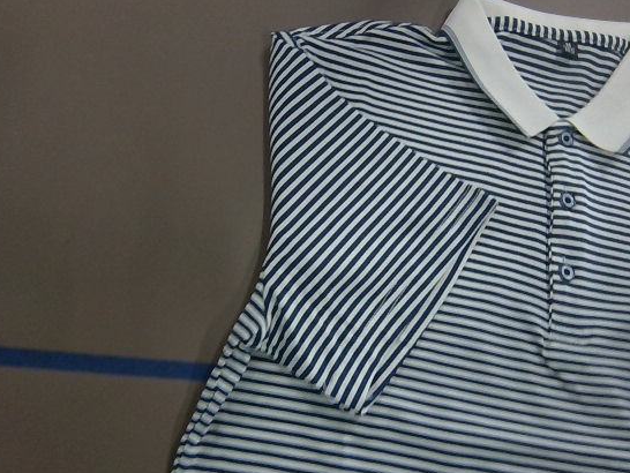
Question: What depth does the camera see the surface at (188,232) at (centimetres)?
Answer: 31.4 cm

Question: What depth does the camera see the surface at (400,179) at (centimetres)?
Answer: 34.8 cm

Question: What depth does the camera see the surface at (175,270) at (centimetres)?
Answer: 30.6 cm

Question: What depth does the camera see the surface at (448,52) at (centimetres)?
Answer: 38.4 cm

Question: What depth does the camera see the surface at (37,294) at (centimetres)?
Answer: 28.8 cm

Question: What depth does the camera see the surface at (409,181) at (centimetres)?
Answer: 34.8 cm

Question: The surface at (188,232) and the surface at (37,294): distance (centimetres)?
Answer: 8.6 cm

